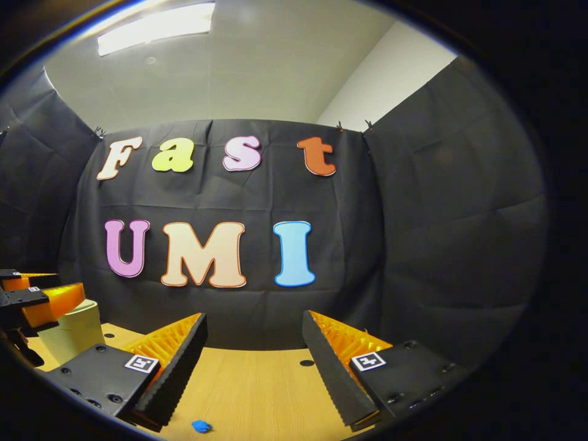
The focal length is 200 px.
As seen in the photo, which lies farther from the camera: the point at (226, 87) or the point at (275, 173)?
The point at (226, 87).
Am I right that the point at (389, 226) is closer to the camera than the point at (165, 214), or not?
No.
Depth reading at the point at (214, 192)?
819 mm.
what is distance of the point at (217, 244) to the camera
735 mm.
